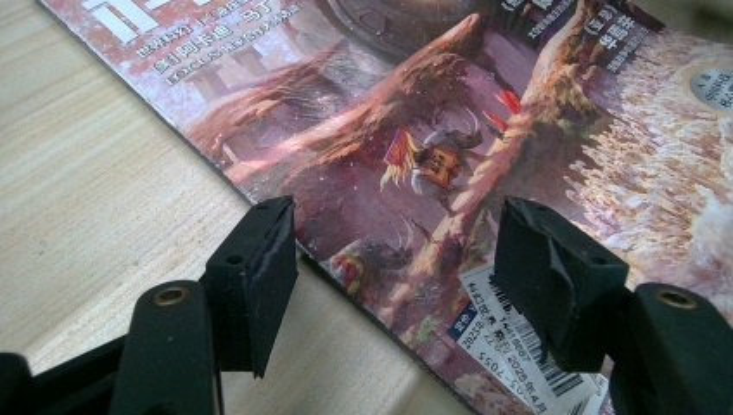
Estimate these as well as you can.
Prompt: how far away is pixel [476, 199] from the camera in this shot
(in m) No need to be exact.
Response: roughly 0.12 meters

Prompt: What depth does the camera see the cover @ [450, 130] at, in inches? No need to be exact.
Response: roughly 5 inches

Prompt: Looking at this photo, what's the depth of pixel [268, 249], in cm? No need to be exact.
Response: roughly 8 centimeters

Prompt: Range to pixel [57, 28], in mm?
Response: roughly 147 millimeters

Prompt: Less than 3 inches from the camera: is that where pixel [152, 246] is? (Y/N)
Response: N

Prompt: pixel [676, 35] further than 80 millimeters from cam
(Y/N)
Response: Y

